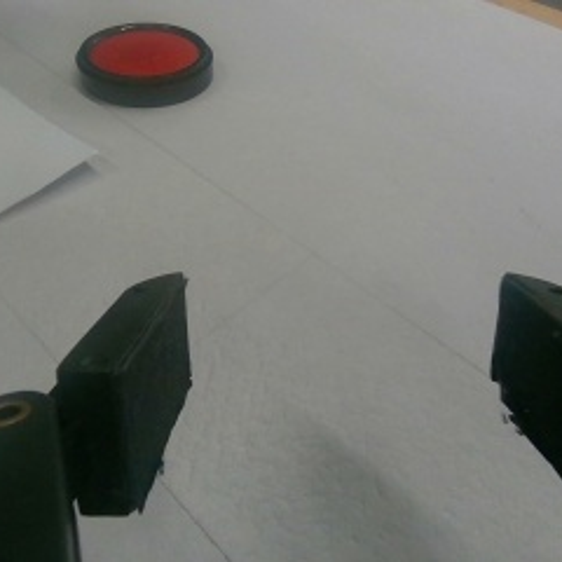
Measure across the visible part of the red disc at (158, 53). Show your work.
Actual span ≈ 5.5 cm
Edges: (90, 53), (200, 53)
Apparent span = 200 - 90 = 110 px
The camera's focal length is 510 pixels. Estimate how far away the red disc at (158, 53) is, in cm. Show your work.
Distance from the camera = focal length × actual span / apparent span = 510 × 5.5 / 110 = 25.5 cm
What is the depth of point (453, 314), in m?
0.176
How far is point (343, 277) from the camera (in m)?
0.184
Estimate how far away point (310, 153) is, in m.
0.234
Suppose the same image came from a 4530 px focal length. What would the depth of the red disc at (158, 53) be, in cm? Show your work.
Distance from the camera = focal length × actual span / apparent span = 4530 × 5.5 / 110 = 226.5 cm
